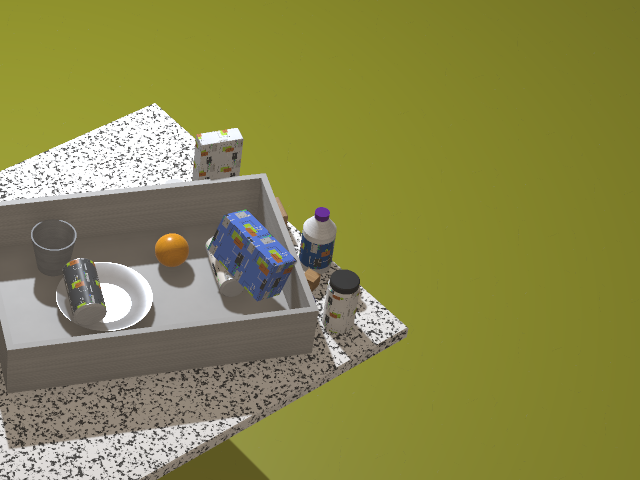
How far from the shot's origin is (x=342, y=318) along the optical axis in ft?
12.64

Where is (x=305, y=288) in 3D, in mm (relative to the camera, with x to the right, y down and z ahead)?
(-28, 94, 3802)

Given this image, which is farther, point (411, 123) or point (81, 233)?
point (411, 123)

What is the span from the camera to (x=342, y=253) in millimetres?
5182

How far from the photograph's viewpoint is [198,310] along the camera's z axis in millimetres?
3889

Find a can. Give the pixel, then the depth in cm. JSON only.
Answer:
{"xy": [84, 291], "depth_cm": 377.0}

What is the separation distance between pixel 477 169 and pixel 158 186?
1.71 m

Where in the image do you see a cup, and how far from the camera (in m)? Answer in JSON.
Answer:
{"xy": [53, 245], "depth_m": 3.941}

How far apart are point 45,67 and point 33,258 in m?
1.75

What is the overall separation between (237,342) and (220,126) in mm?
1818

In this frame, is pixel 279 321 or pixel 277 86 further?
pixel 277 86

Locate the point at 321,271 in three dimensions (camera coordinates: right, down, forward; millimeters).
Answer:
(3, 65, 4003)

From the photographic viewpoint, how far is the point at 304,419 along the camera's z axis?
4745 millimetres

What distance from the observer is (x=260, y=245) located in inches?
151.21

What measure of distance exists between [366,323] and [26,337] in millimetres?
676

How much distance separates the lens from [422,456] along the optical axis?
4.70 m

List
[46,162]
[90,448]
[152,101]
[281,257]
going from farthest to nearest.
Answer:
1. [152,101]
2. [46,162]
3. [281,257]
4. [90,448]

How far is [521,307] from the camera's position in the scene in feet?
16.77

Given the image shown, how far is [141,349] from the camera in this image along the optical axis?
3.70m
